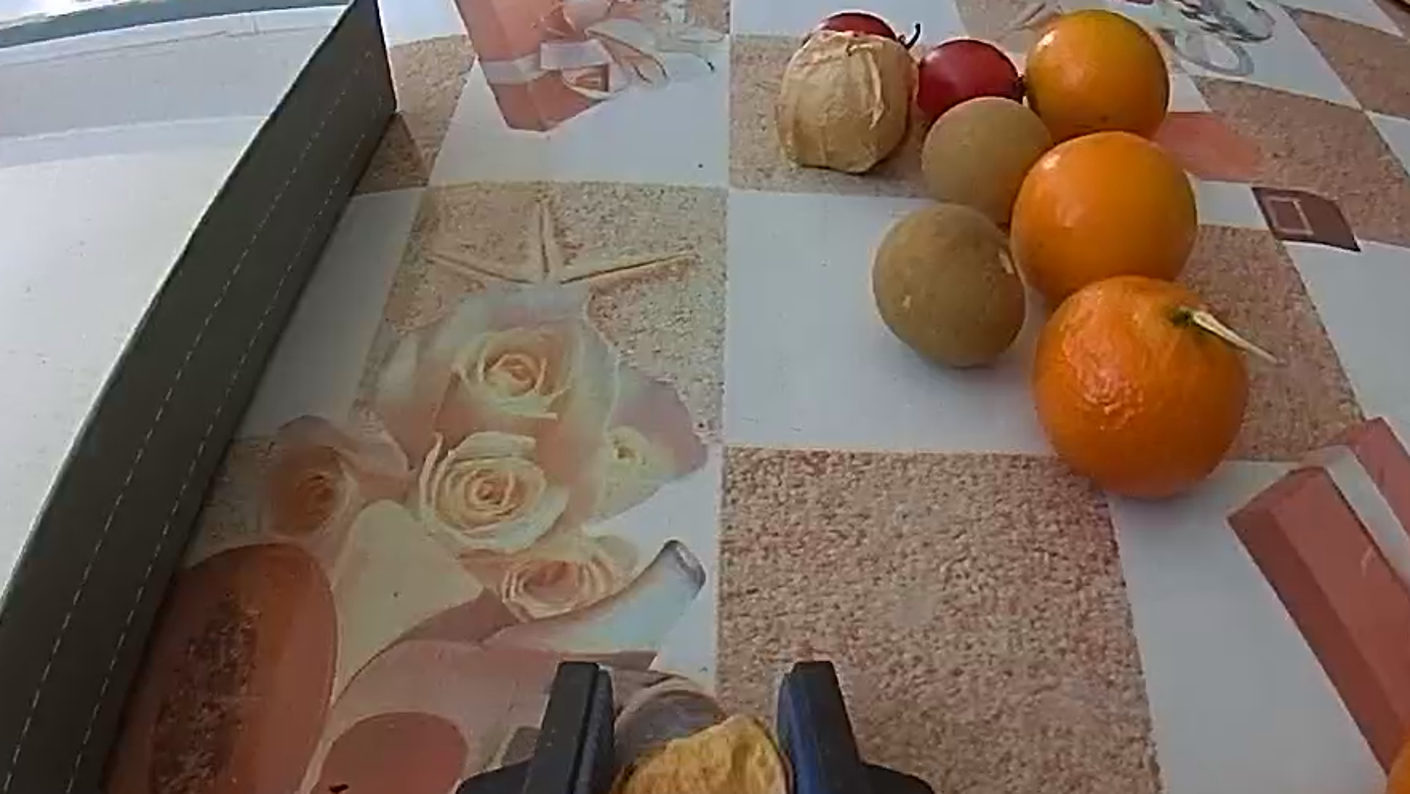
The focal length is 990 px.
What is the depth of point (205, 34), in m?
0.20
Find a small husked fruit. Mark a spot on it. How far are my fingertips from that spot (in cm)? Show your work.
Where the fingertips would meet: pixel (689, 706), depth ≈ 13.1 cm
Small husked fruit: pixel (949, 292), depth ≈ 15.2 cm
Ahead = object depth - fingertip depth = 15.2 - 13.1 = 2.1 cm
Right of the fingertips ≈ 4.1 cm
Down from the fingertips ≈ -6.0 cm
Straight-line distance = √(ahead² + right² + down²) = √(2.1² + 4.1² + (-6.0)²) = 7.6 cm
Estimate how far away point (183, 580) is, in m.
0.14
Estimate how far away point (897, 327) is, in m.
0.16
